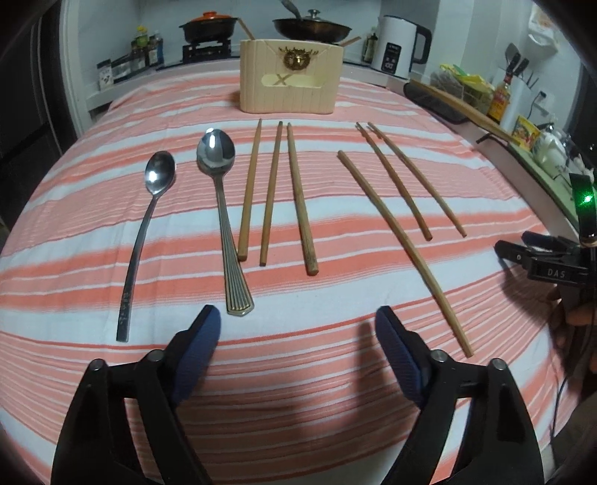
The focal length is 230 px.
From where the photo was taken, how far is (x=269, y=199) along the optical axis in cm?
18.3

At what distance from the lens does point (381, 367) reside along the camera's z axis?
109 millimetres

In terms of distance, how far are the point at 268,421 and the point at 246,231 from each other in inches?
4.76

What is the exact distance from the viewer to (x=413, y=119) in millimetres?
387

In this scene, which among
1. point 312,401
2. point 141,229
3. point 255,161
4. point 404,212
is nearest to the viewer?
point 312,401

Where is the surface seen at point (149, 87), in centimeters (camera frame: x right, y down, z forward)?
(-40.9, -44.3, 42.7)

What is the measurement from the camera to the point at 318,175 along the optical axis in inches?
8.40

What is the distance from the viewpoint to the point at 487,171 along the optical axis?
291 mm

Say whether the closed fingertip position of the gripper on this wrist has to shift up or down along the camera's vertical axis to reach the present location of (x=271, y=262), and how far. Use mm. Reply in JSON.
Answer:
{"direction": "up", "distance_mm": 25}

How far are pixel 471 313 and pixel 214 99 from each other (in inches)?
19.16

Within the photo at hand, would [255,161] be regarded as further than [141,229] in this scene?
Yes

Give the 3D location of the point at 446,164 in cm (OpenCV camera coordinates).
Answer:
(22.8, -12.4, 27.9)

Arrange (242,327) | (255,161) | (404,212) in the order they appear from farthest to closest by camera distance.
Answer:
(255,161) > (404,212) > (242,327)

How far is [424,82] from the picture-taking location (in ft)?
2.13

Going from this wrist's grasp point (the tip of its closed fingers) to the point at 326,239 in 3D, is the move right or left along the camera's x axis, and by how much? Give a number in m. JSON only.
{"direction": "right", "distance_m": 0.022}

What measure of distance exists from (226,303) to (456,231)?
0.21 m

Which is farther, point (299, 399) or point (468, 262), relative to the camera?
point (468, 262)

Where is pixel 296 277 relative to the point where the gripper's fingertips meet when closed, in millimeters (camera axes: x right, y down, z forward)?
(1, -16, 12)

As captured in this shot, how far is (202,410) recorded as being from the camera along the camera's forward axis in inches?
3.41

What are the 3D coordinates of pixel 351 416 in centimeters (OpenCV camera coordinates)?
(2.8, 8.6, 9.1)

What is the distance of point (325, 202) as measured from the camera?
0.620 feet

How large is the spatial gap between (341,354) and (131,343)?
122 millimetres

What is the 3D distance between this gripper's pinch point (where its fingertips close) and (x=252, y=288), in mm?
28

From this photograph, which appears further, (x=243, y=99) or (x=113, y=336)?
(x=243, y=99)

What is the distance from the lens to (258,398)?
0.10 m

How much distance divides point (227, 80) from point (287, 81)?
1.014 feet

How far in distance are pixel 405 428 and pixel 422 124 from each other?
491 mm
